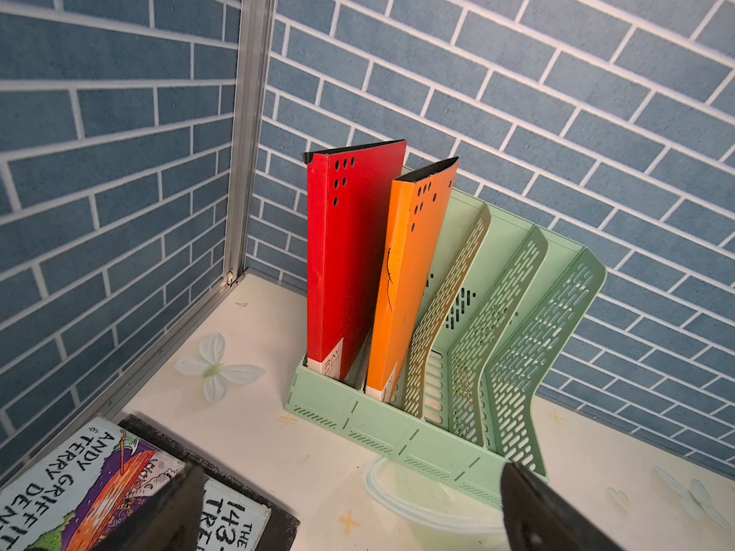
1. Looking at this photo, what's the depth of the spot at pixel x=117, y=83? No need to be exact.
About 28 centimeters.
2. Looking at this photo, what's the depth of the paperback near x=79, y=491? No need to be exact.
About 24 centimeters.
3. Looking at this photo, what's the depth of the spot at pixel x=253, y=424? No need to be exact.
About 38 centimeters.
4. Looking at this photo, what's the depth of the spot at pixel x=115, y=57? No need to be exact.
About 28 centimeters.
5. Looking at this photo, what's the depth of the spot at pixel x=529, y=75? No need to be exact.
About 42 centimeters.
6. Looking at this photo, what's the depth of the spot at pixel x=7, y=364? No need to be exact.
About 26 centimeters.
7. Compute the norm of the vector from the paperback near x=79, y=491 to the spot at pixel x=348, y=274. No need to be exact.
About 31 centimeters.
